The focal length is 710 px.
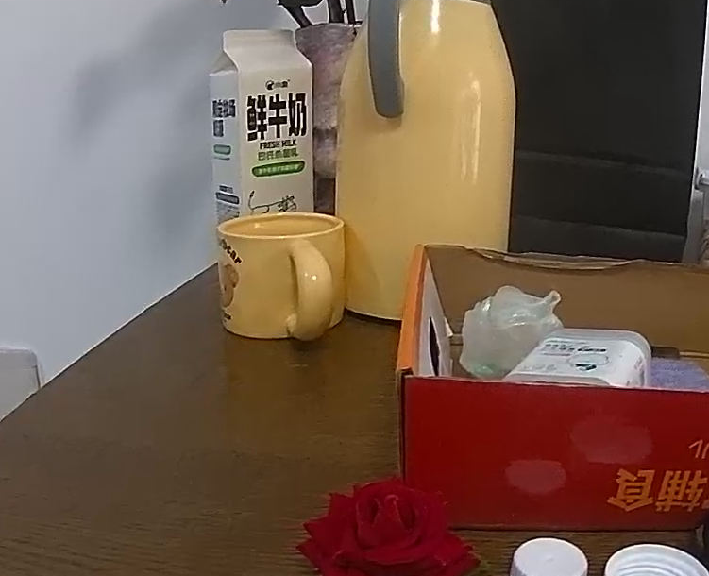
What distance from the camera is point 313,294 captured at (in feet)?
1.511

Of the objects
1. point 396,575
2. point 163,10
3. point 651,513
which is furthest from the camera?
point 163,10

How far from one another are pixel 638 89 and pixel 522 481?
0.450 meters

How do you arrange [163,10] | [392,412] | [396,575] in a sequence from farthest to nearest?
[163,10], [392,412], [396,575]

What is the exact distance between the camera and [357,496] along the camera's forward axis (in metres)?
0.246

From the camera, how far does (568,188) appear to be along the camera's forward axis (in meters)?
0.627

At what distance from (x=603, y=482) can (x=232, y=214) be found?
0.449 m

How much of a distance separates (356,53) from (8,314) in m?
0.689

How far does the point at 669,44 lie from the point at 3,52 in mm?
804

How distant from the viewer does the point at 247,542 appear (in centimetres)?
28.0

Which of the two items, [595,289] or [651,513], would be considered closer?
[651,513]

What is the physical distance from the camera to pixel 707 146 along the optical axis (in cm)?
68.3

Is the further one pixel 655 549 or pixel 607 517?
pixel 607 517

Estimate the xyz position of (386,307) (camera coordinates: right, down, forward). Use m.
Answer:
(0.024, 0.015, 0.535)

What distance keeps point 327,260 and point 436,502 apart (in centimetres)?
28.0

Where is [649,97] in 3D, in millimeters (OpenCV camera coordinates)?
(256, -181, 584)

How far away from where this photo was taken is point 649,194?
1.982 ft

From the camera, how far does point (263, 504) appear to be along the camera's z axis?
0.308m

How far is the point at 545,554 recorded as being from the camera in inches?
9.74

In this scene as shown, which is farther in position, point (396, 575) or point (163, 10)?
point (163, 10)

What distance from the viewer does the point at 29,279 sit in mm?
919

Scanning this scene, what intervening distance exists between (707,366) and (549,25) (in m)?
0.341

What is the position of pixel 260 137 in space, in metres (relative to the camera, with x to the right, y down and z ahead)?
(-0.084, -0.132, 0.605)
